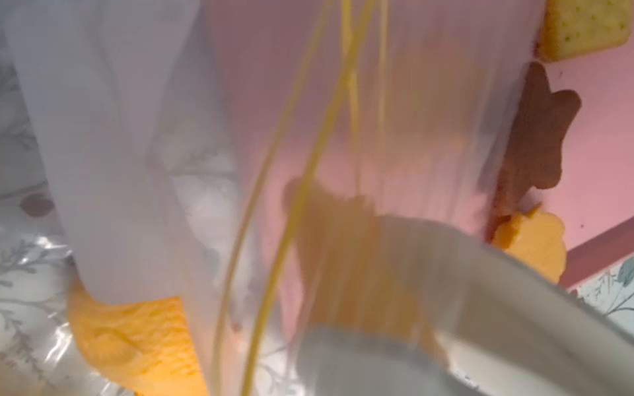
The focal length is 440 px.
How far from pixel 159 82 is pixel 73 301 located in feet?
0.213

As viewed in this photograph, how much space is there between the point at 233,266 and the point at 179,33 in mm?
66

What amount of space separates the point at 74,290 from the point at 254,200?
2.36 inches

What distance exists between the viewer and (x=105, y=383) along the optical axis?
131 mm

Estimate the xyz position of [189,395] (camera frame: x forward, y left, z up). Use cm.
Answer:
(13.8, 4.3, -6.2)

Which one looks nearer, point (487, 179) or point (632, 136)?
point (487, 179)

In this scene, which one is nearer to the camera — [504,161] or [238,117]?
[238,117]

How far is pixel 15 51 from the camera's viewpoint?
0.373 ft

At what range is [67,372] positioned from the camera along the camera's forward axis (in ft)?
0.410

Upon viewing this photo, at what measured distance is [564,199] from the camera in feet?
0.726

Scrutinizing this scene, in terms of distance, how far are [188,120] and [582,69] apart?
0.571ft

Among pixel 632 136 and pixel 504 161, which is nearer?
pixel 504 161

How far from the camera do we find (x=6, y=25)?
11.2 centimetres

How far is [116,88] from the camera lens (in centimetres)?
12.5

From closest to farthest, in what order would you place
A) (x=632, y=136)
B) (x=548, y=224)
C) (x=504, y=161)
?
(x=504, y=161)
(x=548, y=224)
(x=632, y=136)

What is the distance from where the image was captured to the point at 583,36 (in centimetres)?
19.7

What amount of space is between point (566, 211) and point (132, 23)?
0.201m

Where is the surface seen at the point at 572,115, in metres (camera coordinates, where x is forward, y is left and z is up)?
(0.188, -0.097, 0.028)

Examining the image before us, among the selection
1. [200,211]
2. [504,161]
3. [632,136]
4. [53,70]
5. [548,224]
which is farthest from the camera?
[632,136]

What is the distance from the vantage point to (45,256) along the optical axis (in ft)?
0.394

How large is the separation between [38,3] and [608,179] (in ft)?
0.812

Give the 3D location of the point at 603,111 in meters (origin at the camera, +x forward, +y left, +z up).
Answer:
(0.225, -0.130, 0.035)

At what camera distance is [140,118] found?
0.129 metres
